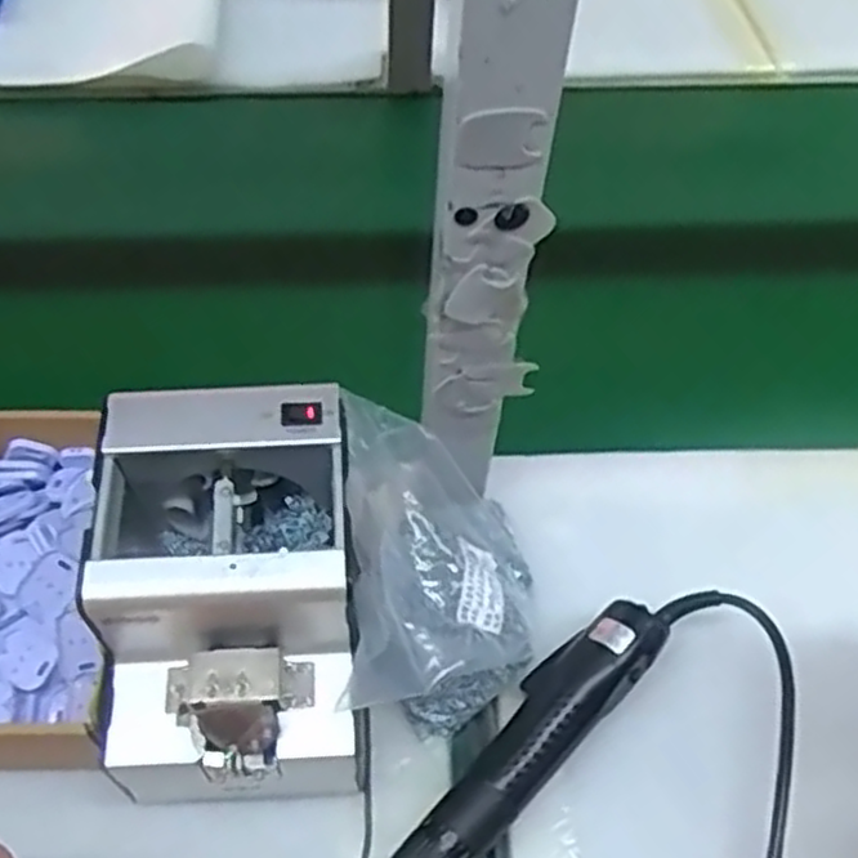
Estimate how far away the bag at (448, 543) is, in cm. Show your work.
Edge pixels: (424, 428), (424, 738)
Actual size ~ 16.8 cm
Apparent size = 738 - 428 = 310 px
Focal length ~ 910 px
Depth = focal length * actual size / apparent size = 910 * 16.8 / 310 = 49.3 cm
